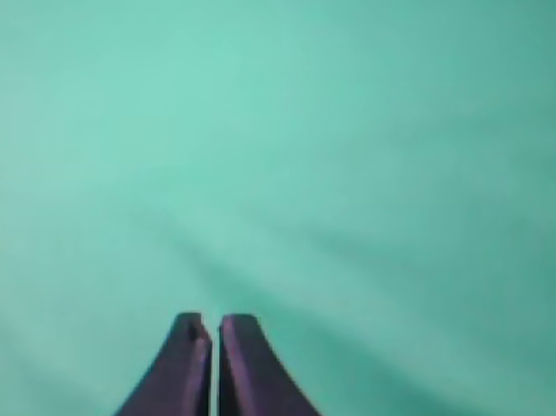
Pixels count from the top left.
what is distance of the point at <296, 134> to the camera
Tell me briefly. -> Close to 40.5 cm.
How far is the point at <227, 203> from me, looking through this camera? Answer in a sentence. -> That's 38.2 cm.
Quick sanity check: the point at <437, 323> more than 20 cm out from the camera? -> yes
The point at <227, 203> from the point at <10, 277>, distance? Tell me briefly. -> Straight line: 12.4 cm.
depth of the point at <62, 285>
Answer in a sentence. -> The point at <62, 285> sits about 36.2 cm away.
